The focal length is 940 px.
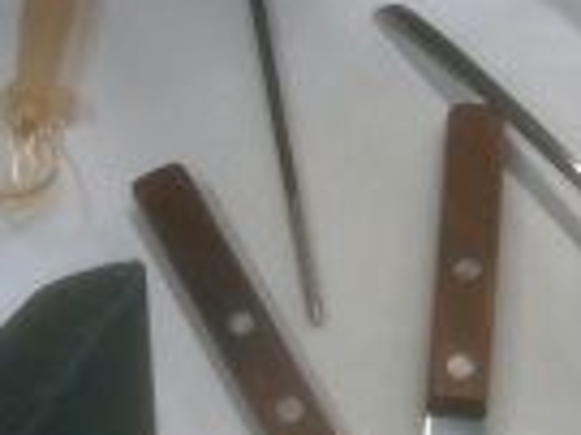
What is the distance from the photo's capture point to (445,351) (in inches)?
8.10

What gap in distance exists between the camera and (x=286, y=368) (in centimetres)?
20.7

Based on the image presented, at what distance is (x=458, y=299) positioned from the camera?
8.45 inches

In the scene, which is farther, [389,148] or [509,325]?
[389,148]

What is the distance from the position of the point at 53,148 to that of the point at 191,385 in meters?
0.100

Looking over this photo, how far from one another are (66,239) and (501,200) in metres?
0.116

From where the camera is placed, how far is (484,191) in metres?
0.237

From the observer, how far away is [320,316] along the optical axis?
227 millimetres

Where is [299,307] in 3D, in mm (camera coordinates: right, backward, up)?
(3, -231, -23)

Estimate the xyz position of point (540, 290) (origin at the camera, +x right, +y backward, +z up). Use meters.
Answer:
(0.061, -0.224, -0.018)

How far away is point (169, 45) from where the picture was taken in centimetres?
31.3

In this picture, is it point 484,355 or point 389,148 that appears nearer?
point 484,355

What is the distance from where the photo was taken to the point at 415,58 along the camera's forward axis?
11.45 inches

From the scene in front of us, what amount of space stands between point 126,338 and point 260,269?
147 mm

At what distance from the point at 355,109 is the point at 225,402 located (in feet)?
0.341

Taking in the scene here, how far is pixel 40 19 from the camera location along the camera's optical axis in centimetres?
32.2

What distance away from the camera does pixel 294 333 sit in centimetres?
22.6

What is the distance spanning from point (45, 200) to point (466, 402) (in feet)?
0.447

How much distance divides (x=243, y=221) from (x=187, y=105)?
54 millimetres

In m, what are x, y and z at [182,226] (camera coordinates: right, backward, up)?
(-0.027, -0.243, -0.003)

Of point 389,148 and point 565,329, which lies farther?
point 389,148
